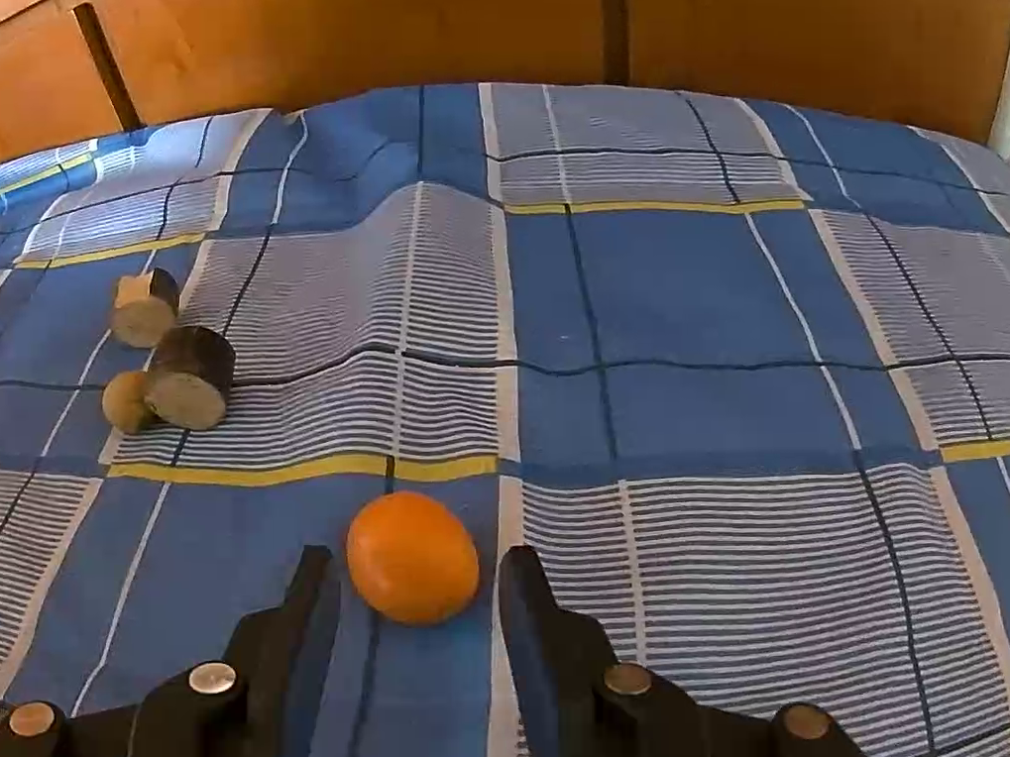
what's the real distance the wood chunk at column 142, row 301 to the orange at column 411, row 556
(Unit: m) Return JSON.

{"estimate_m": 0.185}

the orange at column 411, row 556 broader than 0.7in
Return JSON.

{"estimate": true}

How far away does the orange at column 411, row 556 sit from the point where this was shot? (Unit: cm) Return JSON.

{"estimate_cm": 16.1}

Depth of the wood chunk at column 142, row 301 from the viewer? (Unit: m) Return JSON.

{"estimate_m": 0.263}

